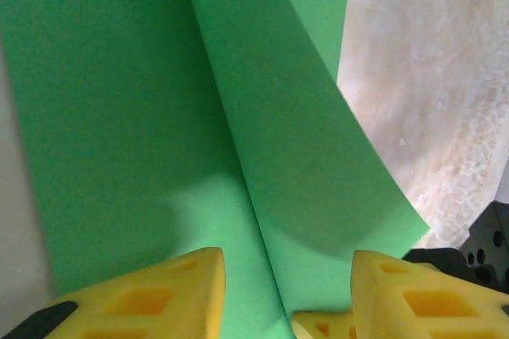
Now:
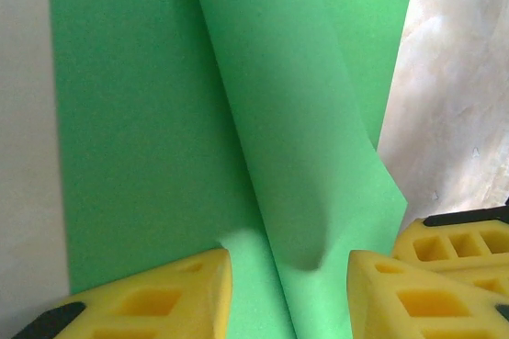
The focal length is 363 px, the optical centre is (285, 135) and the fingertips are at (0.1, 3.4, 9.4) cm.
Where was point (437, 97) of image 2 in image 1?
[402, 40]
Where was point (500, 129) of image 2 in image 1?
[462, 87]
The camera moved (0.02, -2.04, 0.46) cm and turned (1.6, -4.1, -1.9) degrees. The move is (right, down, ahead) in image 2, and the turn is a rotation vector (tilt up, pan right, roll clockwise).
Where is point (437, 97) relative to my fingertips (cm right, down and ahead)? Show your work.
Match in image 1: (402, 40)
Lens distortion: small
Without the rotation = (402, 40) rotated by (-1.6, 4.1, 1.9) degrees = (433, 53)
Parallax in y = 53 − 97 = -44 px
Pixels from centre = 53 − 135 = -82 px
Depth = (focal length × move down − pixels from centre × move ahead) ÷ parallax = (363 × (-2.04) − (-82) × 0.46) ÷ (-44) = (-740.52 − (-37.72)) ÷ (-44) = -702.8 ÷ (-44) = 16.0 cm
Right of the camera = (x − centre x) × depth ÷ focal length = (437 − 285) × 16.0 ÷ 363 = 6.7 cm
Down from the camera = (y − centre y) × depth ÷ focal length = (97 − 135) × 16.0 ÷ 363 = -1.7 cm
Offset = (right, down, depth) − fingertips = (6.7, -1.7, 16.0) − (0.1, 3.4, 9.4) = (6.6, -5.1, 6.6) cm
Between the fingers? no
